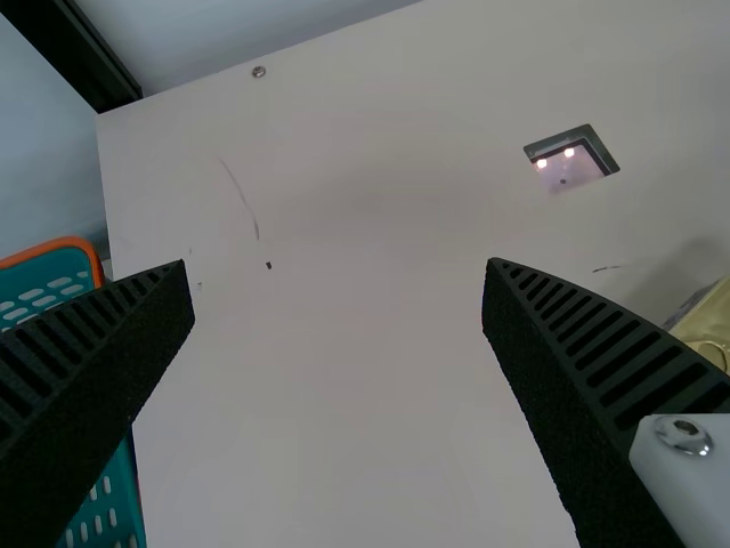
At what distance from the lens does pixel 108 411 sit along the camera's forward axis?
88 mm

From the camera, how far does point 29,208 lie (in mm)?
570

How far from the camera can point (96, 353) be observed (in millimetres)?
83

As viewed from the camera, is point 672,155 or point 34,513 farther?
point 672,155

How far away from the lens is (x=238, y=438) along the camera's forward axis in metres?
0.31

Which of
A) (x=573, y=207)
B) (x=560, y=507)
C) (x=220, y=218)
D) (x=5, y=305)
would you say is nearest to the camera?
(x=560, y=507)

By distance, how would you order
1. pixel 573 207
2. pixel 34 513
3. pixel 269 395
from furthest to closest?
pixel 573 207 > pixel 269 395 > pixel 34 513

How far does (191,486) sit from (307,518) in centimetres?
8.4

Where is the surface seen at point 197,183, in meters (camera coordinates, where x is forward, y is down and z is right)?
(0.391, -0.074, -0.147)

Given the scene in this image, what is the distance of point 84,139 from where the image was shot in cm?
50.9

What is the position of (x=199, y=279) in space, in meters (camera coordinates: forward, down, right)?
(0.357, 0.010, -0.134)

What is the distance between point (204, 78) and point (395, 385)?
348 millimetres

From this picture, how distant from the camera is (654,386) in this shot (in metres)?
0.07

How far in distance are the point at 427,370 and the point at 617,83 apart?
298mm

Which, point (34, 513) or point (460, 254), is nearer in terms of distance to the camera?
point (34, 513)

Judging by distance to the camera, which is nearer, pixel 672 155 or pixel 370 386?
pixel 370 386

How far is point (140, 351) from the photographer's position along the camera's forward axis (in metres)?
0.10

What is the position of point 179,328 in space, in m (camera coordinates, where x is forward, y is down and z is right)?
(0.119, 0.016, -0.050)

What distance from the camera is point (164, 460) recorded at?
0.31 m

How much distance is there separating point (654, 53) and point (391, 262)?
0.30 metres

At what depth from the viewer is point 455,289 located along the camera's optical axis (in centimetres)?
33.0

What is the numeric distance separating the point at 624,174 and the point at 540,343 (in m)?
0.32

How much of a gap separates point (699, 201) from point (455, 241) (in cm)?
18.7
